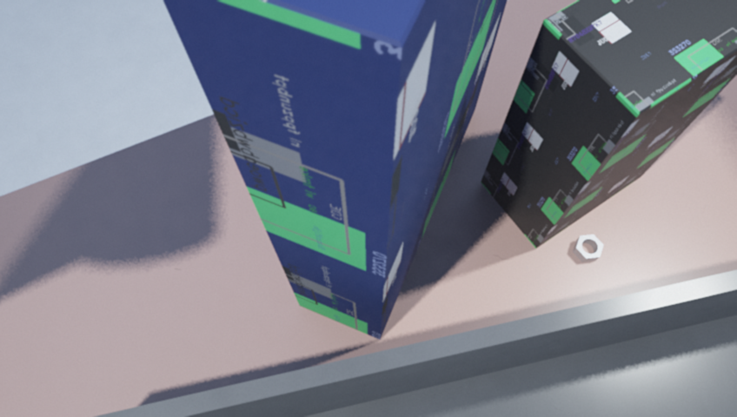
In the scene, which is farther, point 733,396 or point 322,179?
point 733,396

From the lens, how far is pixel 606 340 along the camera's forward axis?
13.59 inches

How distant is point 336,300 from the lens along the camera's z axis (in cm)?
32.6

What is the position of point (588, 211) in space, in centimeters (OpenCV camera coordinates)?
(15.2, 0.2, 40.5)

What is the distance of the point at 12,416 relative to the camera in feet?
1.177

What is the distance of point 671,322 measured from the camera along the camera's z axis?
0.333 m

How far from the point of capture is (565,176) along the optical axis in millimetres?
321

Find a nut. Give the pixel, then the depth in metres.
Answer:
(591, 241), 0.398 metres

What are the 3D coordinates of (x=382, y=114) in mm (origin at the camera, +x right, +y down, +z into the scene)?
(3, -22, 136)

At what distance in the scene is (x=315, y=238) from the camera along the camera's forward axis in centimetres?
24.2

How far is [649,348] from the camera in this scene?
1.216ft

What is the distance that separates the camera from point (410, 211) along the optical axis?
25.2cm

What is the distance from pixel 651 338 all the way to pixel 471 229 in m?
0.132

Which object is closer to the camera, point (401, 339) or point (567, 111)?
point (567, 111)

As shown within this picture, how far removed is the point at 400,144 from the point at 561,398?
26.7cm

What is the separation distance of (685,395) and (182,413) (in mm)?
296

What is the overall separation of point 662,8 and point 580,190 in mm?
97

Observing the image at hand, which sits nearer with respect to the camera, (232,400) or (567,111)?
(232,400)
